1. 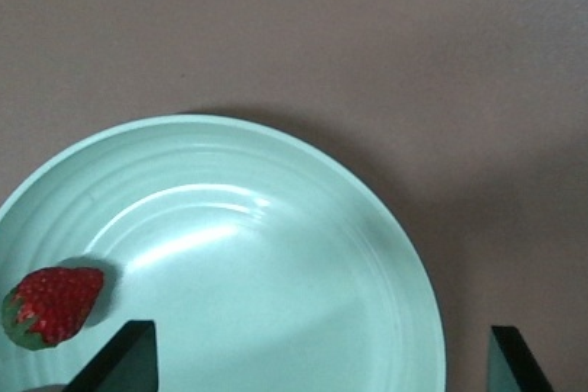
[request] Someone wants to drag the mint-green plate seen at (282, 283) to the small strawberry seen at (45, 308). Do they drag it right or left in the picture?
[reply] Left
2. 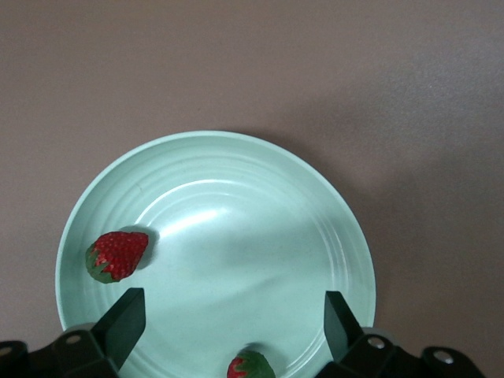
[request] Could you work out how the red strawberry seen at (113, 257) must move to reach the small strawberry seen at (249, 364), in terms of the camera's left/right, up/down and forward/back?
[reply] 8.3 centimetres to the right, 7.1 centimetres down and 1.0 centimetres forward
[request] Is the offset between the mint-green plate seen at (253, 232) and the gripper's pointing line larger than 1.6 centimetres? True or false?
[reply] True
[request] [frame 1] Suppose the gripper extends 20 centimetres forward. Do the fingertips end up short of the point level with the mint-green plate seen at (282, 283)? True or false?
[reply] False
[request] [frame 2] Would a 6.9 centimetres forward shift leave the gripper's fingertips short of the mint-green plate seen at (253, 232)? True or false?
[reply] False
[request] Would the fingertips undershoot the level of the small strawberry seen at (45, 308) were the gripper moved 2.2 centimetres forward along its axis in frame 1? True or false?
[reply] True
